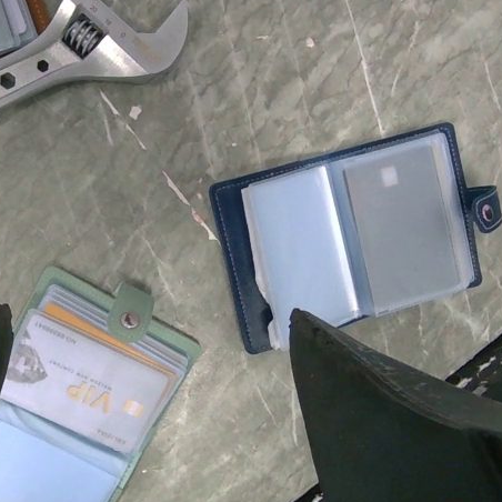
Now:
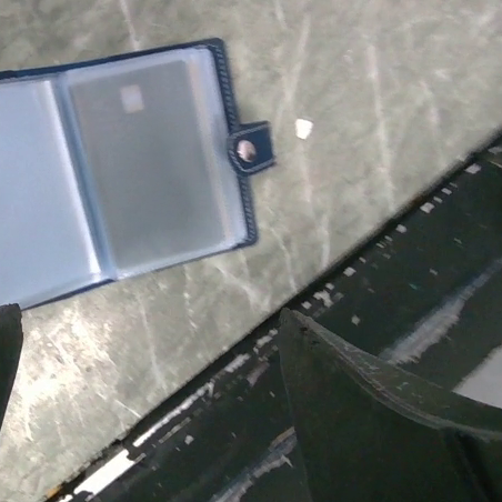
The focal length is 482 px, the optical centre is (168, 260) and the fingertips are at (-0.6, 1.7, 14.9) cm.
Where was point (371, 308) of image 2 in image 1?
out of view
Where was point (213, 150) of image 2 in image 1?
[451, 212]
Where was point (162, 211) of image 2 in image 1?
[411, 261]
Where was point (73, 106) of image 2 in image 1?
[346, 184]
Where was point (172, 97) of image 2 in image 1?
[419, 172]
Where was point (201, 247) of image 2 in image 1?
[441, 289]
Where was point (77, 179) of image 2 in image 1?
[344, 240]
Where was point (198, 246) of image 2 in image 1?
[438, 288]
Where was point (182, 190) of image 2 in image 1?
[425, 244]
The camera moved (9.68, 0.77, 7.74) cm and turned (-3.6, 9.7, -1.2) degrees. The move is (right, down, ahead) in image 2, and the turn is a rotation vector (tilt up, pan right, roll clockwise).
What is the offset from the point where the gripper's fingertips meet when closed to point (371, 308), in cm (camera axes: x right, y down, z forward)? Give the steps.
In image 1: out of view, so can't triangulate
Depth by eye ≈ 28.1 cm
Right of the camera = (x - centre x) × depth / focal length = (371 - 168) × 28.1 / 482 = 11.8 cm
Down from the camera = (y - centre y) × depth / focal length = (308 - 260) × 28.1 / 482 = 2.8 cm
From the fingertips = (right, down, depth) - fingertips = (11.8, 2.8, 28.1) - (-0.6, 1.7, 14.9) = (12.4, 1.1, 13.2) cm
Would closing now pinch that exact spot? no
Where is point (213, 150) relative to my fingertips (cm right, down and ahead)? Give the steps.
In image 1: (451, 212)
Lens distortion: small
With the camera's turn undone = (451, 212) rotated by (3.6, -9.7, 1.2) degrees = (353, 191)
Shift in x = 353 - 213 = 140 px
Pixels from centre = 353 - 168 = 185 px
Depth = (focal length × move right - pixels from centre × move ahead) / shift = (482 × 9.68 - 185 × 7.74) / 140 = (4665.76 - 1431.9) / 140 = 3233.86 / 140 = 23.1 cm
Right of the camera = (x - centre x) × depth / focal length = (213 - 168) × 23.1 / 482 = 2.2 cm
Down from the camera = (y - centre y) × depth / focal length = (150 - 260) × 23.1 / 482 = -5.3 cm
From the fingertips = (right, down, depth) - fingertips = (2.2, -5.3, 23.1) - (-0.6, 1.7, 14.9) = (2.8, -7.0, 8.2) cm
Would closing now pinch that exact spot? no
